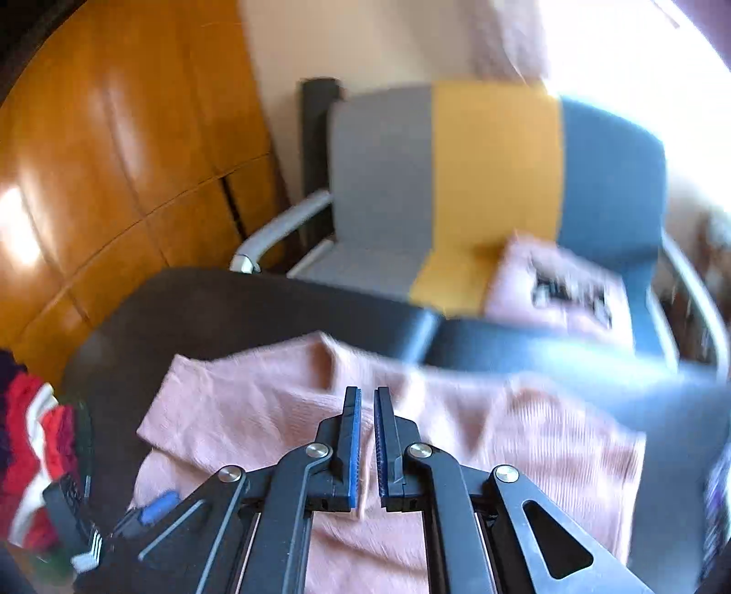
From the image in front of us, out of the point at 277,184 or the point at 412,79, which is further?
the point at 277,184

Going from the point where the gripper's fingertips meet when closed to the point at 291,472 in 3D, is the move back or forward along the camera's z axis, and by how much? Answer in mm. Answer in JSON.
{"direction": "back", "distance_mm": 63}

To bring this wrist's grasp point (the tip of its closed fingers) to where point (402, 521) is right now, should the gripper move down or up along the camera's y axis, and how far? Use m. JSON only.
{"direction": "down", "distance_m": 0.123}

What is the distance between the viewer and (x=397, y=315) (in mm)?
389

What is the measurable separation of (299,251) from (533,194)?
1063 mm

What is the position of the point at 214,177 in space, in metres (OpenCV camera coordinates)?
(-0.617, -0.591, 0.947)

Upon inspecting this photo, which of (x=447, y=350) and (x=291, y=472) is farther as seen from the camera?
(x=447, y=350)

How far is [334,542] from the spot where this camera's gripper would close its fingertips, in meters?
0.159

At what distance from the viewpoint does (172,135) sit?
702mm

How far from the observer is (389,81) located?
796mm

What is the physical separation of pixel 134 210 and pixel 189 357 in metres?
0.727

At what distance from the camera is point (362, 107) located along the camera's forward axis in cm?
74.3

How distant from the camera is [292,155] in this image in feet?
3.863

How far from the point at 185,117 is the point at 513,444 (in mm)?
1310

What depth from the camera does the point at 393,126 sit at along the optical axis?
73.2 cm

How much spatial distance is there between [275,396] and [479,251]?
2.503 feet

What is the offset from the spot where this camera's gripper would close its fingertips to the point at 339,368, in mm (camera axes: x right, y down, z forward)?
(-24, 13, 153)

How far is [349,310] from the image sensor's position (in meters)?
0.413

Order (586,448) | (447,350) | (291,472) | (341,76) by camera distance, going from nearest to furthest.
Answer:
(291,472)
(586,448)
(447,350)
(341,76)

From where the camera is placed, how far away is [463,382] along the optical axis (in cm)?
25.5

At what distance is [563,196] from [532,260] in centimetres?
23.6

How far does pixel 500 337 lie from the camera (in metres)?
0.328

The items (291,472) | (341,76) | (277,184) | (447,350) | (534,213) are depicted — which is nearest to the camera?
(291,472)

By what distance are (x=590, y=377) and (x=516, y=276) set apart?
1.343 ft

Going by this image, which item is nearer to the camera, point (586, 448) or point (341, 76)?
point (586, 448)

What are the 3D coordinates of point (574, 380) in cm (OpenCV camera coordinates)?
(24.6, 7.0, 25.7)

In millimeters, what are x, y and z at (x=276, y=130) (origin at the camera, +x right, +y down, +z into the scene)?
(-425, -927, 1114)
